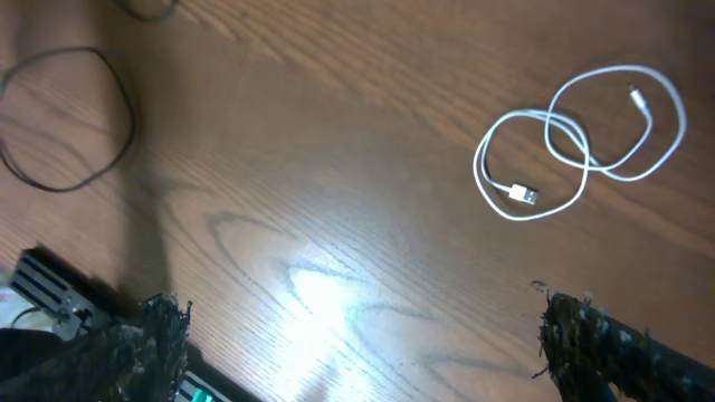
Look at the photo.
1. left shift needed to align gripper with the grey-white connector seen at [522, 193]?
nope
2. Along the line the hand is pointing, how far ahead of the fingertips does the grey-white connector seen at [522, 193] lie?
265 mm
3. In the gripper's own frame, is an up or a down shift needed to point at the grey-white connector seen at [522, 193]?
down
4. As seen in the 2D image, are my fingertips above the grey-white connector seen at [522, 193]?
nope
